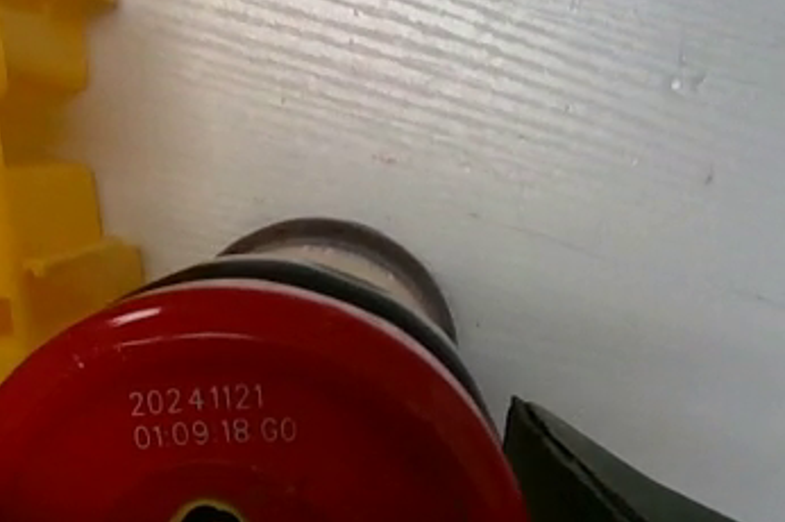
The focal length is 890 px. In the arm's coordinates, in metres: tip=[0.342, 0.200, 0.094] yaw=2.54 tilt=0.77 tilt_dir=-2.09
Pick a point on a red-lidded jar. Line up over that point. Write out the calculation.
Red-lidded jar: at (234, 511)
Spot straight below the gripper: (285, 421)
Offset right in the image ≈ 0.002 m
Offset up in the image ≈ 0.004 m
Image right, in the arm's axes = (cos(yaw), sin(yaw)) = (cos(2.54), sin(2.54)) = (-0.824, 0.566)
Image up, in the arm's axes = (-sin(yaw), cos(yaw)) = (-0.566, -0.824)
Move = offset right · image right + offset up · image up = 0.002 · (-0.824, 0.566) + 0.004 · (-0.566, -0.824) = (-0.004, -0.002) m
New position = tip + move = (0.342, 0.200) + (-0.004, -0.002) = (0.338, 0.198) m
Distance to move = √((-0.004)² + (-0.002)²) = 0.004 m
Lined up before the move (within 0.02 m)? 0.004 < 0.02, so yes
